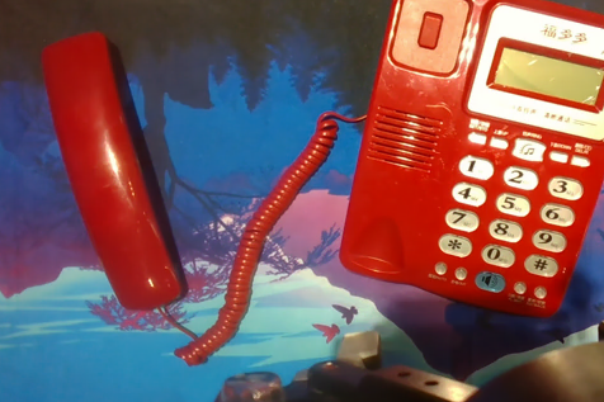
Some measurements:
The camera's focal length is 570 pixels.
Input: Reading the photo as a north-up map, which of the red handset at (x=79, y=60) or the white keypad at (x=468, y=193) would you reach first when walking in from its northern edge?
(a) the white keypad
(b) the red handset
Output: (b)
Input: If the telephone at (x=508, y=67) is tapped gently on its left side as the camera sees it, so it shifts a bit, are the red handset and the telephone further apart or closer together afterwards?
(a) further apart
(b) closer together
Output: (a)
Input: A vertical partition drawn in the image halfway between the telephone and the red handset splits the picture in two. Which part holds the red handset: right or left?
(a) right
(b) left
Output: (b)
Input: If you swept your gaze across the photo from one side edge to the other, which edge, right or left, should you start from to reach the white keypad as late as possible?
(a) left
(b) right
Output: (a)
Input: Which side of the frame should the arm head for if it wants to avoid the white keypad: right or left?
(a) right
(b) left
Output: (b)
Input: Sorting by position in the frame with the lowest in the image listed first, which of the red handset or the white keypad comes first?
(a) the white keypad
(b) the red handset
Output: (a)
